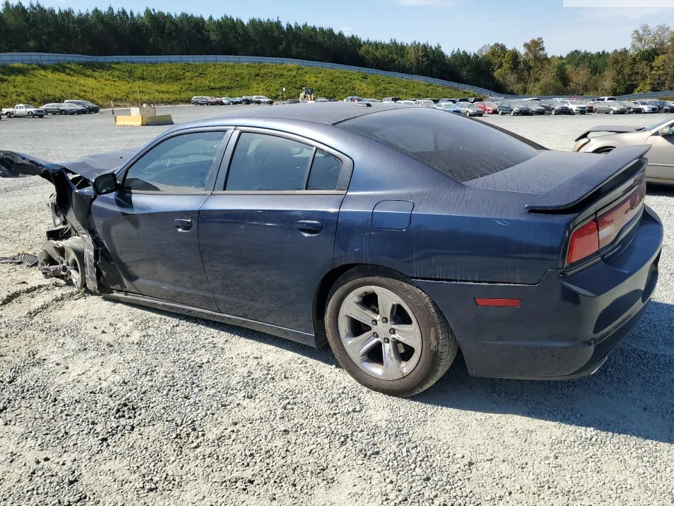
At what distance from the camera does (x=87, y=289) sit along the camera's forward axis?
192 inches

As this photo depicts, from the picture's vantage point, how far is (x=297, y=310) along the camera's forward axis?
325 centimetres

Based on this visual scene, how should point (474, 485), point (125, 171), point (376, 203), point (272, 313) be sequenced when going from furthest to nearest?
point (125, 171)
point (272, 313)
point (376, 203)
point (474, 485)

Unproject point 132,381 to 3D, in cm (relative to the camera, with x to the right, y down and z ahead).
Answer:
(-125, 78, 334)

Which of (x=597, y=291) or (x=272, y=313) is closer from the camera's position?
(x=597, y=291)

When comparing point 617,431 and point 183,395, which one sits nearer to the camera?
point 617,431

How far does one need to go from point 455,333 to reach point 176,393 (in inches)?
65.2

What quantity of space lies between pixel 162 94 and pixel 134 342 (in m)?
80.9

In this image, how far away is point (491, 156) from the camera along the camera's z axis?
334 cm

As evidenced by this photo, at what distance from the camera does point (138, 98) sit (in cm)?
6834

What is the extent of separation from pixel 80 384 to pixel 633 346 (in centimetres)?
344

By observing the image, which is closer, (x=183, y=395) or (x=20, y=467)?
(x=20, y=467)

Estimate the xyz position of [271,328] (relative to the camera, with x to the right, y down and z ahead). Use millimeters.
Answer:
(-417, 474, 3453)

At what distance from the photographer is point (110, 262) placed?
4.32 meters

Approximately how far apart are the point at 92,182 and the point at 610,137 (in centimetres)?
776

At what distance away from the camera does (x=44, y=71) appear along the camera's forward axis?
76.8m

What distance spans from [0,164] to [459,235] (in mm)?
4322

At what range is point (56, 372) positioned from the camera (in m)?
3.48

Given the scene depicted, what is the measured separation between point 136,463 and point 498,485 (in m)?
1.67

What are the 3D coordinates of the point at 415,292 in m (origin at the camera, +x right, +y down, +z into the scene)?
(0.40, 0.20, 2.76)

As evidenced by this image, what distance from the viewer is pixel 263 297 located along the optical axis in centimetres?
339

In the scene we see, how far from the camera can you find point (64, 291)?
4871 millimetres

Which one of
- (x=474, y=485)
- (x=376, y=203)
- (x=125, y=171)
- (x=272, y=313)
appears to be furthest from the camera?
(x=125, y=171)
